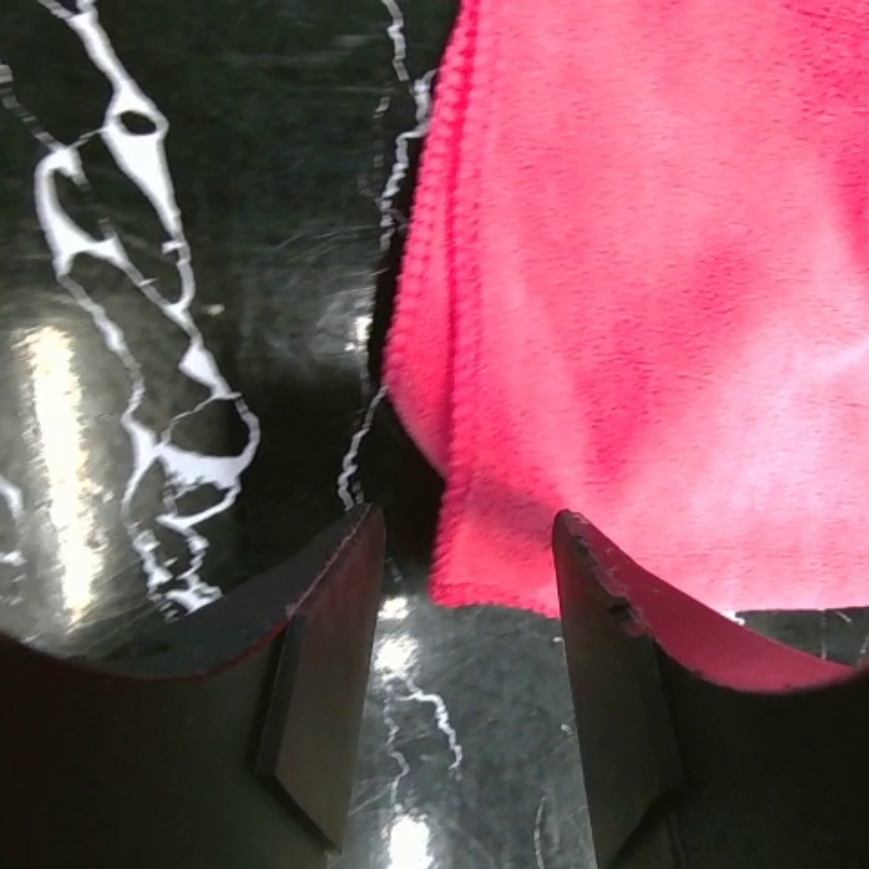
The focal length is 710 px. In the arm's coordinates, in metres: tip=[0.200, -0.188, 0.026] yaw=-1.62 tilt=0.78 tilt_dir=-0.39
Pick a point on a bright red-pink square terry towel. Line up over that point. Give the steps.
Bright red-pink square terry towel: pixel (725, 297)
Spot straight below the gripper: (454, 521)
Offset right in the picture ≈ 0.065 m
Offset up in the picture ≈ 0.051 m
Picture right, in the arm's axes = (cos(yaw), sin(yaw)) = (cos(-1.62), sin(-1.62)) = (-0.049, -0.999)
Picture up, in the arm's axes = (-sin(yaw), cos(yaw)) = (0.999, -0.049)
Move = offset right · picture right + offset up · picture up = 0.065 · (-0.049, -0.999) + 0.051 · (0.999, -0.049) = (0.048, -0.067) m
Target = tip + move = (0.200, -0.188) + (0.048, -0.067) = (0.248, -0.255) m
Length of the move = √(0.048² + (-0.067)²) = 0.082 m
Lined up already (within 0.02 m)? 0.082 ≥ 0.02, so no
